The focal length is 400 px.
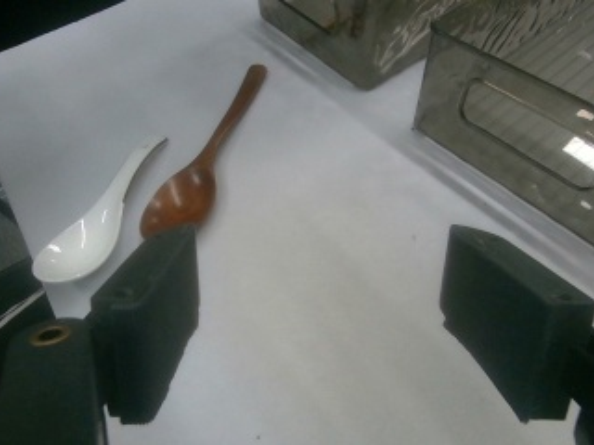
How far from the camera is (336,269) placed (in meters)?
0.234

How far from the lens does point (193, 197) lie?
0.832ft

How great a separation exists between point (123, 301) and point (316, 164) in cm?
22.3

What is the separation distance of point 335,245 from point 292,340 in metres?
0.062

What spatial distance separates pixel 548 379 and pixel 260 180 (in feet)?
0.724

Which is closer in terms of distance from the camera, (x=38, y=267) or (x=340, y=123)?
(x=38, y=267)

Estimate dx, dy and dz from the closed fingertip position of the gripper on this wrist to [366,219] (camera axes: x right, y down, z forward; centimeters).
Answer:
(3.8, -0.8, 13.9)

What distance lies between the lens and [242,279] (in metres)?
0.235

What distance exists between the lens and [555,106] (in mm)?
195

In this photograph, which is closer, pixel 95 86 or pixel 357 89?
pixel 357 89

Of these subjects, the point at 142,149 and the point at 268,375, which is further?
the point at 142,149

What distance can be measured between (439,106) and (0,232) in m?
1.216

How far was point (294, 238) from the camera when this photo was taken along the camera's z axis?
0.813 feet

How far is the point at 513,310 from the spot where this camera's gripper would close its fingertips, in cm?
5.1

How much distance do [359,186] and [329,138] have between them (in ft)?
0.159

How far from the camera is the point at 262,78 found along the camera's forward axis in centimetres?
32.9

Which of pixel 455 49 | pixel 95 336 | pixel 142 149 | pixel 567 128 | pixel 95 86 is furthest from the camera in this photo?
pixel 95 86

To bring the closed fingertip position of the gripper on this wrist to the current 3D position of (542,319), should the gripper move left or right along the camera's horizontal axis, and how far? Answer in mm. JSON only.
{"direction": "right", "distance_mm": 37}

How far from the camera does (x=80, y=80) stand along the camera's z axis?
35.0 cm

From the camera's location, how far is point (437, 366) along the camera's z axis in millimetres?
201

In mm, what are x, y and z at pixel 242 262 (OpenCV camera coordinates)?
(-33, 24, 241)

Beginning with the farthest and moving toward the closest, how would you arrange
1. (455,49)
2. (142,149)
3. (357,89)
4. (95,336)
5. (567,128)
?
(357,89), (142,149), (455,49), (567,128), (95,336)

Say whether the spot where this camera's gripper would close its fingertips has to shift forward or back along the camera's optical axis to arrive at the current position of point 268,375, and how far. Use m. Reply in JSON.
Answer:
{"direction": "forward", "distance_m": 0.092}

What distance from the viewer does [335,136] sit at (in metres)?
0.292

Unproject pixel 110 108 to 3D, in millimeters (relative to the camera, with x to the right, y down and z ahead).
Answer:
(-154, -94, 327)

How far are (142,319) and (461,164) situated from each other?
9.77 inches

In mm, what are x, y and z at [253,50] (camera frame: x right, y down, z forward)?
(-39, -151, 354)
